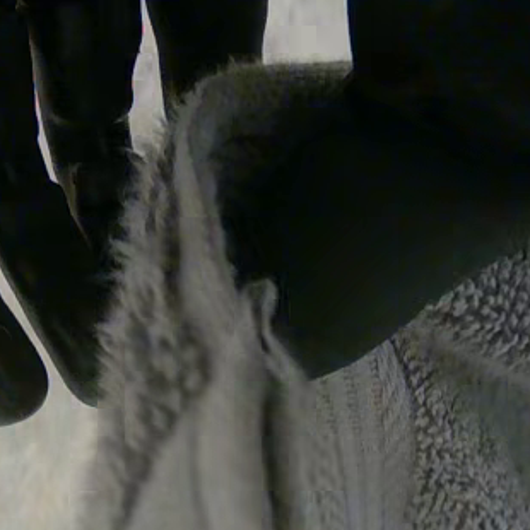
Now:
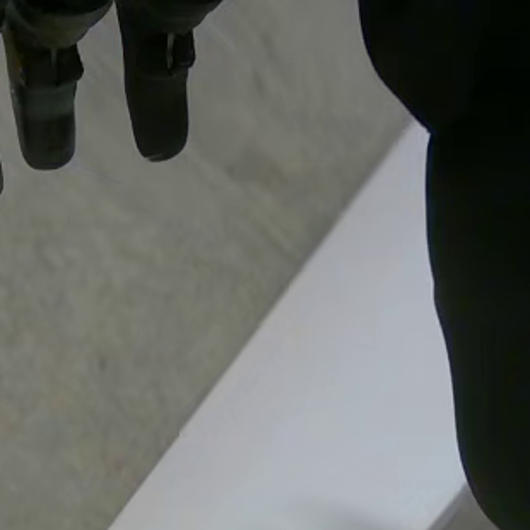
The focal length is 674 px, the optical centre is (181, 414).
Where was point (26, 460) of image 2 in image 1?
out of view
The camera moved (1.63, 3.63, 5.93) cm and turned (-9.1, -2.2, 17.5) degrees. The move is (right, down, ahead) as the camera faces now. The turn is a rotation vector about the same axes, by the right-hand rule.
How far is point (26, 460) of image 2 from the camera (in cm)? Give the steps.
Same point in image 1: out of view, so can't triangulate
Depth ≈ 61.6 cm
